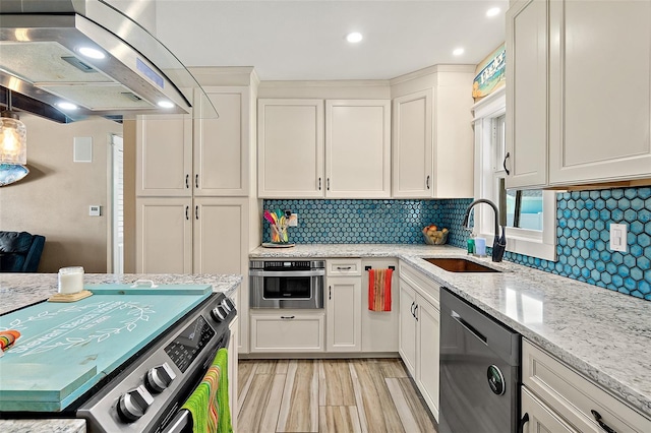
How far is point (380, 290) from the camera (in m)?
2.771
